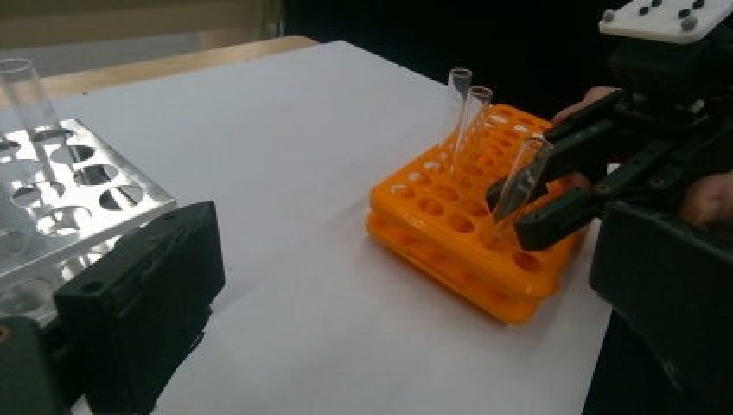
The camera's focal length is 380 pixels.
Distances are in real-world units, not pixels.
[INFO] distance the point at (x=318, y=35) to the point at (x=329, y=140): 123.3 cm
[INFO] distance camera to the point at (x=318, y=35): 145.4 cm
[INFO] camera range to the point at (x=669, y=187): 18.3 cm
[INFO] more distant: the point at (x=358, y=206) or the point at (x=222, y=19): The point at (x=222, y=19)
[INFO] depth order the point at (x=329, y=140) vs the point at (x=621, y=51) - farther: The point at (x=329, y=140)
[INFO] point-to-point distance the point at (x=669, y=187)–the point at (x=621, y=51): 7.8 cm
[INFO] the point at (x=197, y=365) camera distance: 19.4 cm
